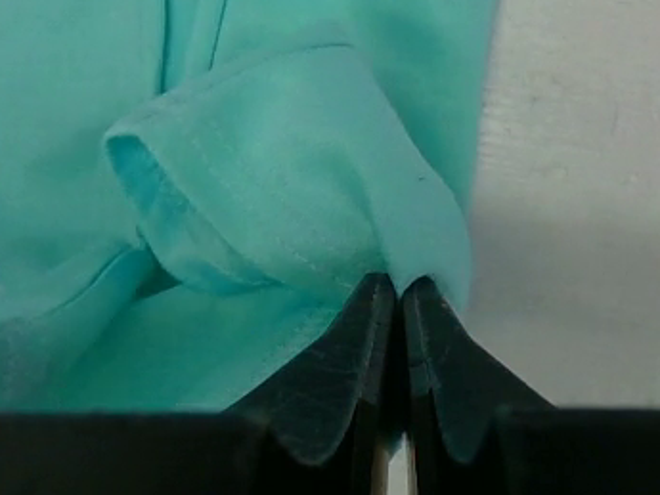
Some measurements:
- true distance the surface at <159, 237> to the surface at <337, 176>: 73 mm
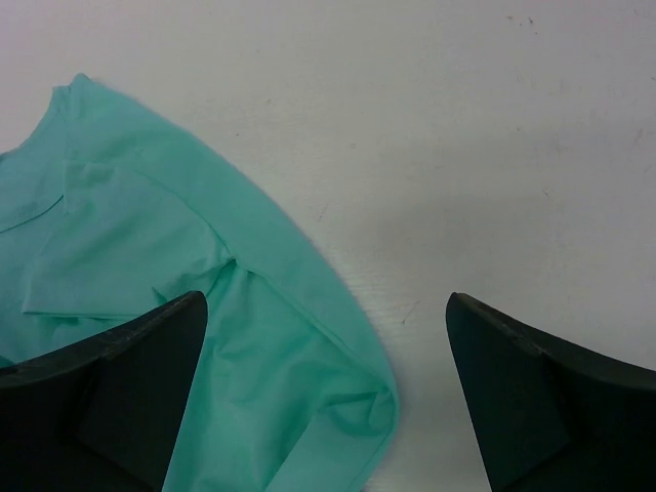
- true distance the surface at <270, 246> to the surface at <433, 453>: 180 mm
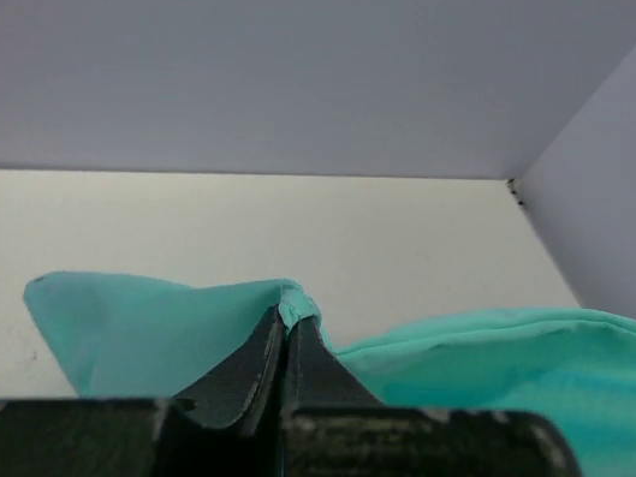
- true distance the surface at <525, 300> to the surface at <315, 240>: 368 mm
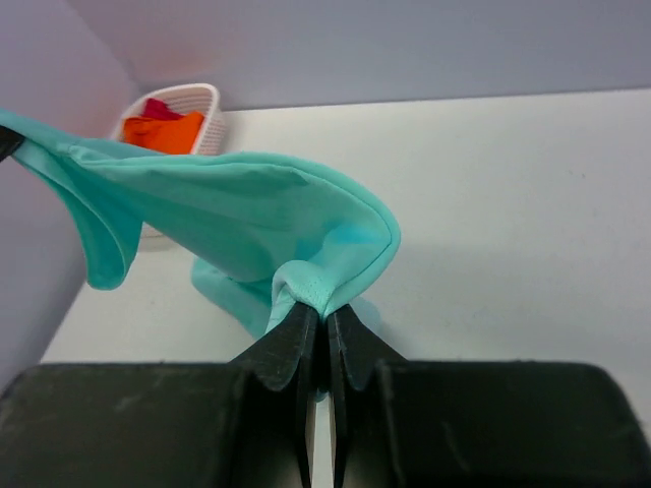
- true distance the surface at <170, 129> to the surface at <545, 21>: 711 mm
